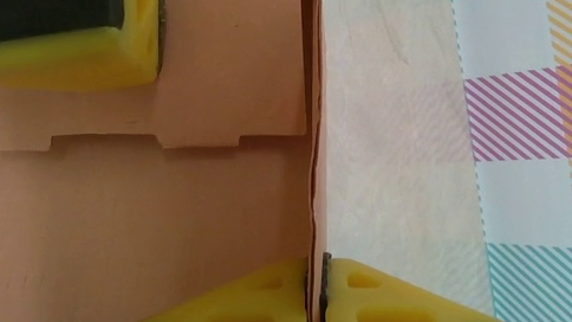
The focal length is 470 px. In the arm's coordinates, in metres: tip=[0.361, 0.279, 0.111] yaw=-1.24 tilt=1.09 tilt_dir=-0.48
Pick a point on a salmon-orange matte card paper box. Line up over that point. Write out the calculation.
Salmon-orange matte card paper box: at (92, 211)
Where the gripper would land: (196, 268)
Error right in the image ≈ -0.016 m
Error up in the image ≈ 0.014 m
Image right, in the arm's axes = (cos(yaw), sin(yaw)) = (cos(-1.24), sin(-1.24)) = (0.325, -0.946)
Image up, in the arm's axes = (-sin(yaw), cos(yaw)) = (0.946, 0.325)
Move = error right × image right + error up × image up = -0.016 × (0.325, -0.946) + 0.014 × (0.946, 0.325) = (0.008, 0.020) m
New position = tip + move = (0.361, 0.279) + (0.008, 0.020) = (0.369, 0.299) m
Distance to move = √(0.008² + 0.020²) = 0.022 m
Lined up before moving (within 0.02 m)? 0.022 ≥ 0.02, so no
